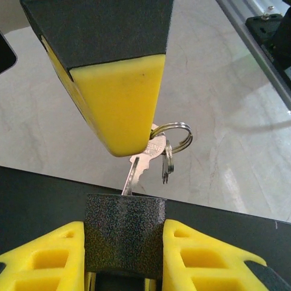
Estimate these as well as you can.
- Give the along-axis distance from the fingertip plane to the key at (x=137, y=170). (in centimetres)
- 1.8 cm.
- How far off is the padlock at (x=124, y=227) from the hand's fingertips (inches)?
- 0.4 in.
